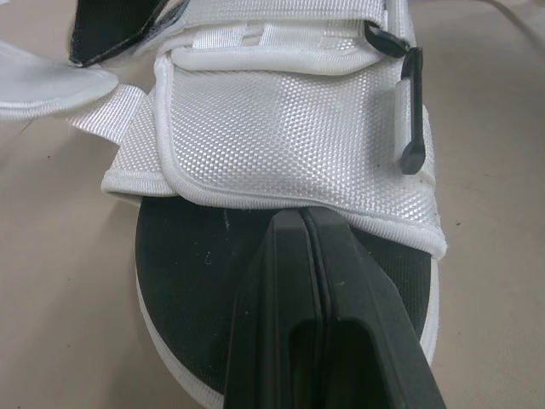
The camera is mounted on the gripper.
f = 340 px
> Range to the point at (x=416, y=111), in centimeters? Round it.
9 centimeters
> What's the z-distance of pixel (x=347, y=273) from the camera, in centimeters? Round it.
6 centimeters
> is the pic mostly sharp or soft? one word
soft
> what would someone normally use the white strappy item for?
wearing on a foot
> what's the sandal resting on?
a plain beige surface
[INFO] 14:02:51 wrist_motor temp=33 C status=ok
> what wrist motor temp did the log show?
33 C
